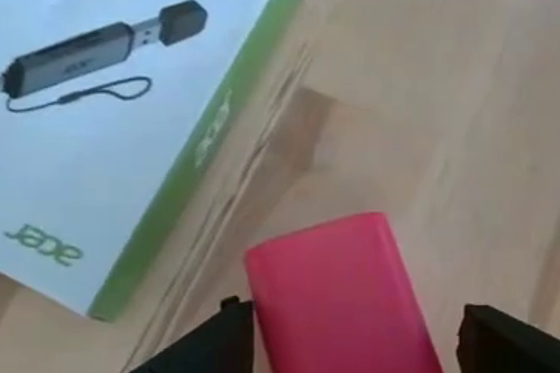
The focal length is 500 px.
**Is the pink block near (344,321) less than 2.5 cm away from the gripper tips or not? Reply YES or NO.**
YES

